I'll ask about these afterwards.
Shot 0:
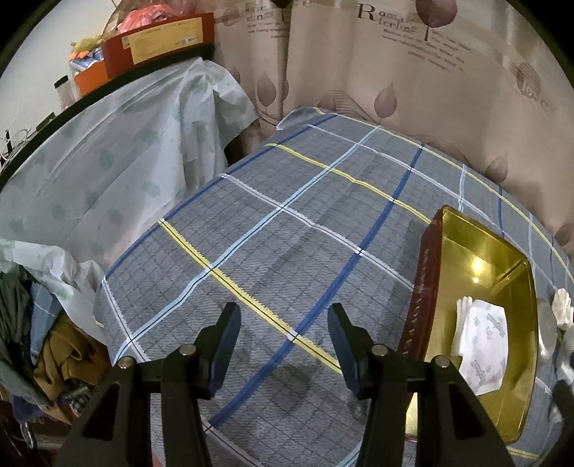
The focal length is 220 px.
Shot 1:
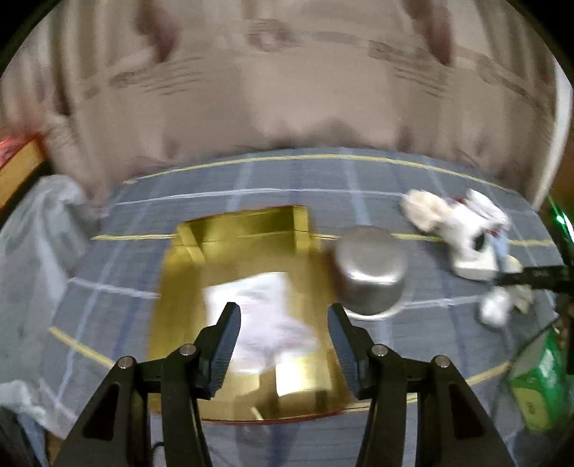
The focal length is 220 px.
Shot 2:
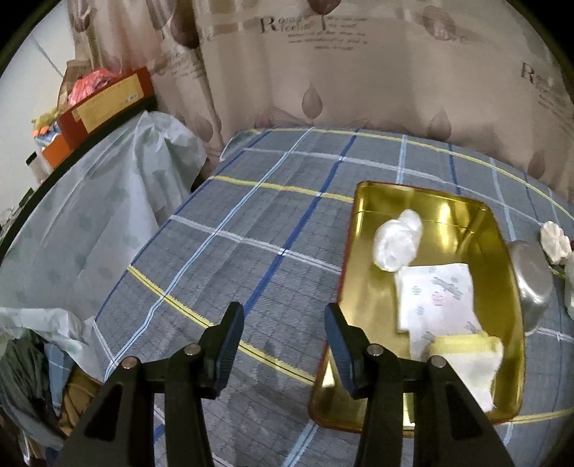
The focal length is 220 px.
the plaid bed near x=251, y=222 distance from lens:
28.7 cm
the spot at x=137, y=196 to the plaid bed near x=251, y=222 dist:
53.4 cm
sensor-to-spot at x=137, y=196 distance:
58.1 cm
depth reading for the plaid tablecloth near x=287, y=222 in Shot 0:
24.5 cm
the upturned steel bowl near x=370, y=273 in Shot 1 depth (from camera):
21.4 cm
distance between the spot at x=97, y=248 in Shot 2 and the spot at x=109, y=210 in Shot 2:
12.6 cm
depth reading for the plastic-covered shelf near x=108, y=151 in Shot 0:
41.0 cm
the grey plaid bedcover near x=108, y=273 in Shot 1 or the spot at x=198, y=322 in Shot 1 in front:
The spot at x=198, y=322 in Shot 1
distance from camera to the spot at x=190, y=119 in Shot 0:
54.5 cm
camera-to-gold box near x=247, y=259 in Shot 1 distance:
28.5 cm
